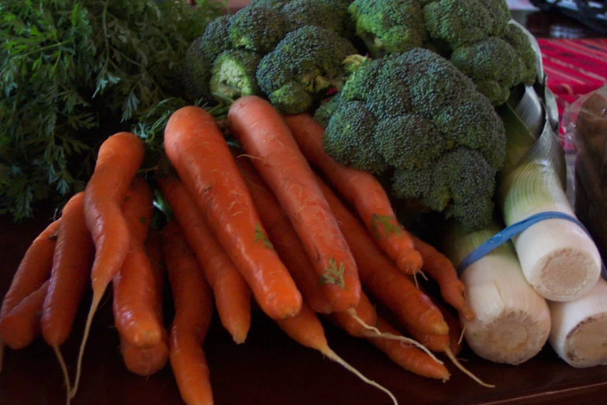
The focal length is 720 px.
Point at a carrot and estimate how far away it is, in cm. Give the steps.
Pixel: (108, 218)
Edges: (73, 395), (122, 132)
Size in the image = √((122 - 73)² + (395 - 132)²) = 268 px
Real size ≈ 15.1 cm
Depth = focal length · real size / size in the image = 720 · 15.1 / 268 = 40.6 cm
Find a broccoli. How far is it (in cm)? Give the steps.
Pixel: (419, 132)
Edges: (345, 82), (494, 183)
Size in the image = √((494 - 345)² + (183 - 82)²) = 180 px
Real size ≈ 10.7 cm
Depth = focal length · real size / size in the image = 720 · 10.7 / 180 = 42.8 cm
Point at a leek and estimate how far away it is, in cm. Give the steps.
Pixel: (536, 194)
Edges: (525, 90), (567, 299)
Size in the image = √((567 - 525)² + (299 - 90)²) = 213 px
Real size ≈ 12.2 cm
Depth = focal length · real size / size in the image = 720 · 12.2 / 213 = 41.2 cm
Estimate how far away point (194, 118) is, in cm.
44.3
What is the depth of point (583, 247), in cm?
37.7
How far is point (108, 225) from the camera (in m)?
0.392
